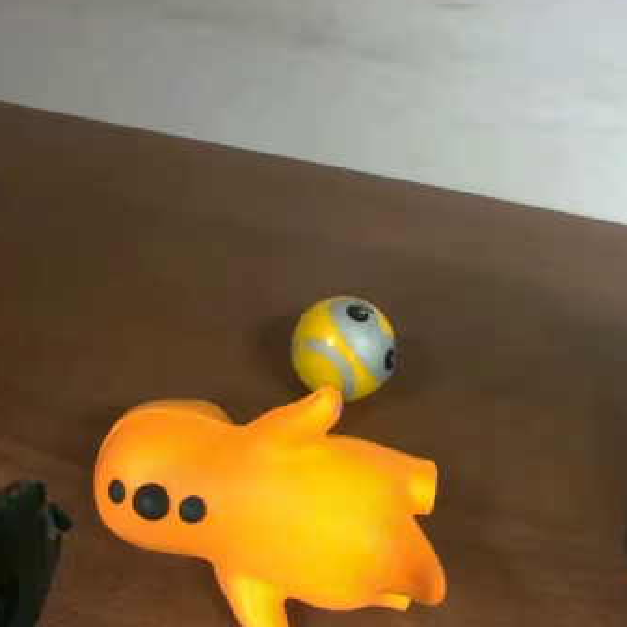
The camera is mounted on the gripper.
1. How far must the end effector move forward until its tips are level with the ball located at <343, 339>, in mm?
195 millimeters
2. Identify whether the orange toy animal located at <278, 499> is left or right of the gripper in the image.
Left
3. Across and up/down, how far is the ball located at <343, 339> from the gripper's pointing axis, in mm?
3 millimeters left, then 83 millimeters down
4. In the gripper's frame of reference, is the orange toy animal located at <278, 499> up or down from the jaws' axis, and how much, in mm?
87 millimeters down
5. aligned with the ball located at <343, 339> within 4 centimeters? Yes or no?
No
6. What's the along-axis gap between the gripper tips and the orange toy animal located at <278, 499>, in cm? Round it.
9 centimeters
